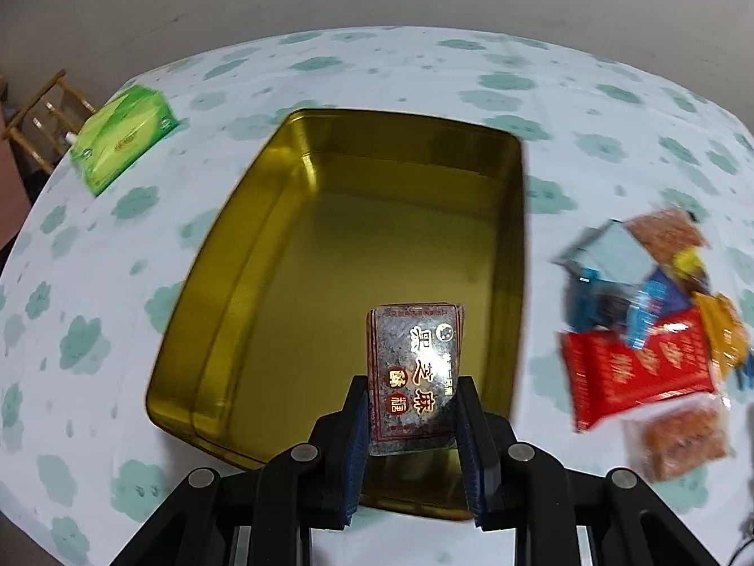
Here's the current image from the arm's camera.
Going to the dark sesame snack bar after the red packet located at (636, 372), would the gripper head right or left? left
If the camera were focused on the dark sesame snack bar, would switching to the red packet located at (636, 372) mean focusing nearer? no
Does the dark sesame snack bar miss out on being the more distant of it and the red packet located at (636, 372) from the lens? yes
Suppose the dark sesame snack bar leans over sideways onto the red packet located at (636, 372). Which side of the dark sesame snack bar should be propped, right or left, camera's view? right
